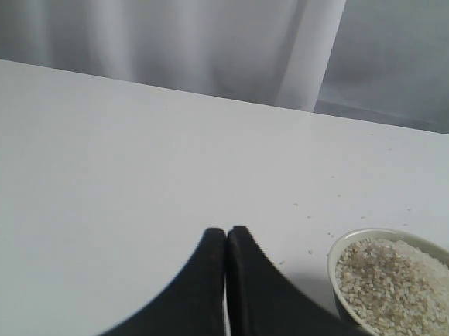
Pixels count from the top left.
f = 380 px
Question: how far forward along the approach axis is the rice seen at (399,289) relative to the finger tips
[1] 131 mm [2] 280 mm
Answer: 1

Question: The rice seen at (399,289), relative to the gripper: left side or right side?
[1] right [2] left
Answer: 1

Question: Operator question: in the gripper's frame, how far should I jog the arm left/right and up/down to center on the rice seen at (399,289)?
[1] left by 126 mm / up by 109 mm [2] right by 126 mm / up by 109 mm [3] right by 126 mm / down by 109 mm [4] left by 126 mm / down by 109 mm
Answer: 3

